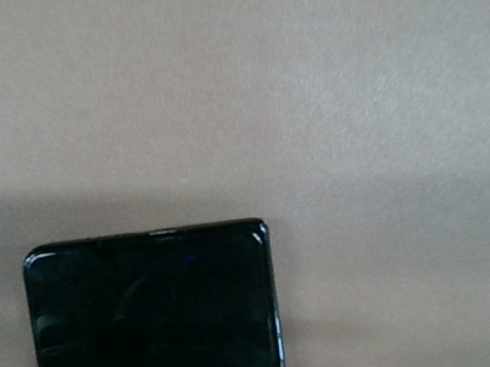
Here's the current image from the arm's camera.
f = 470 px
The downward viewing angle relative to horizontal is 82°.
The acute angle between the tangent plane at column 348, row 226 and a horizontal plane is 0°.
